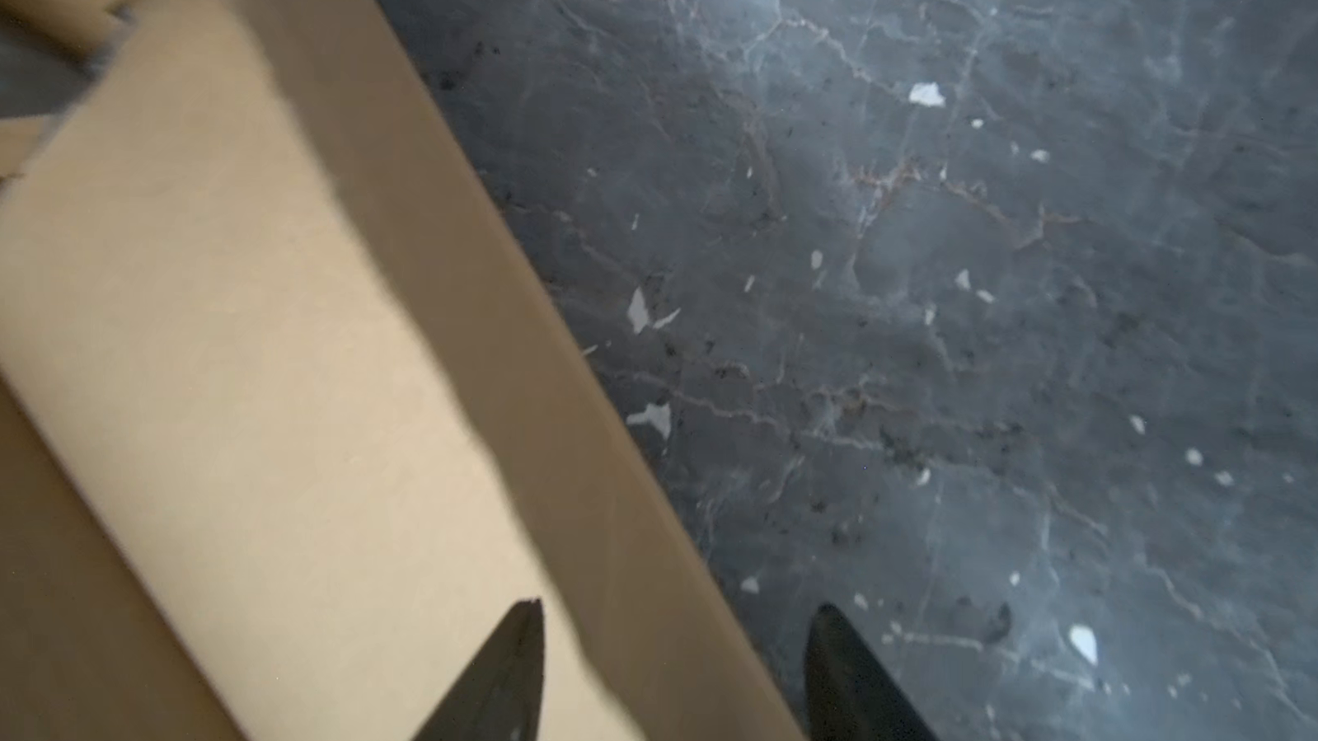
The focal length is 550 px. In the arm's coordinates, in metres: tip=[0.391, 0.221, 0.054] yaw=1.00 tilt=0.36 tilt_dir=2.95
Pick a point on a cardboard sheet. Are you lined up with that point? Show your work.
Cardboard sheet: at (185, 316)
Where the gripper would land: (693, 507)
Error right in the picture ≈ -0.127 m
Error up in the picture ≈ 0.044 m
Picture right, in the arm's axes = (cos(yaw), sin(yaw)) = (cos(1.00), sin(1.00)) = (0.540, 0.841)
Picture up, in the arm's axes = (-sin(yaw), cos(yaw)) = (-0.841, 0.540)
Move = error right × picture right + error up × picture up = -0.127 × (0.540, 0.841) + 0.044 × (-0.841, 0.540) = (-0.106, -0.083) m
Goal = tip + move = (0.391, 0.221) + (-0.106, -0.083) = (0.285, 0.138) m
Distance to move = √((-0.106)² + (-0.083)²) = 0.135 m
Lined up (within 0.02 m)? 0.135 ≥ 0.02, so no
